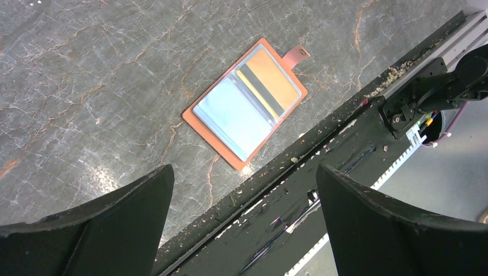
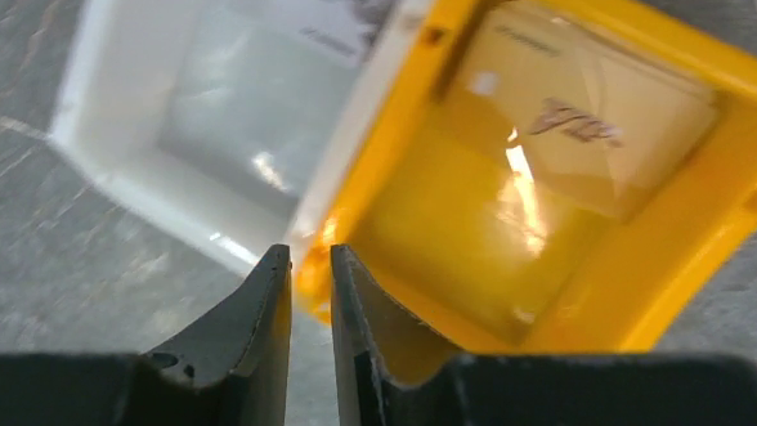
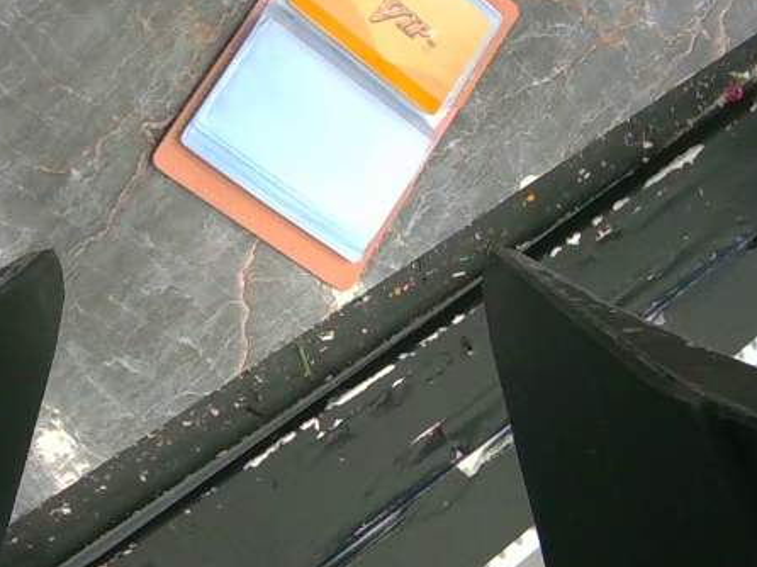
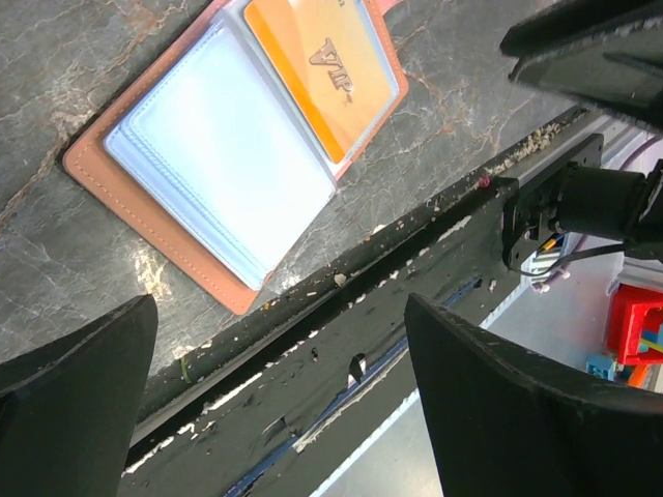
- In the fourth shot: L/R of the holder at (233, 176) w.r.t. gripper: left
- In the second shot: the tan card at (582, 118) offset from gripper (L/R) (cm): right by 10.3
